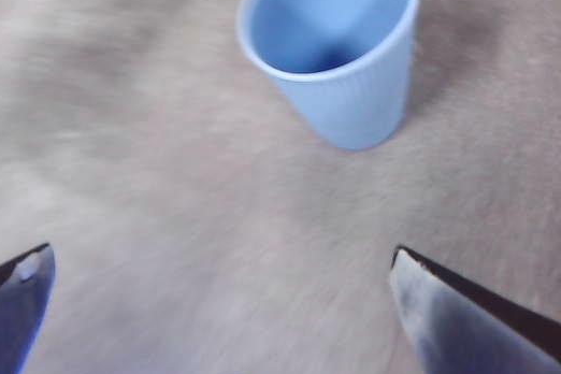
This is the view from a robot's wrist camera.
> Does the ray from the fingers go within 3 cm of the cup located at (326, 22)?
No
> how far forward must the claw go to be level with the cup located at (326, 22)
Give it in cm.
17.4 cm
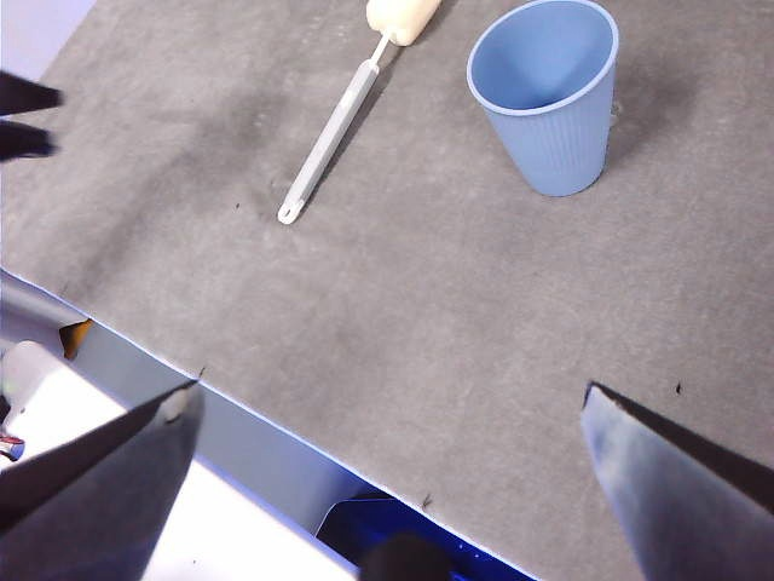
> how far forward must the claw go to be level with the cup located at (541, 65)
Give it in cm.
26.4 cm
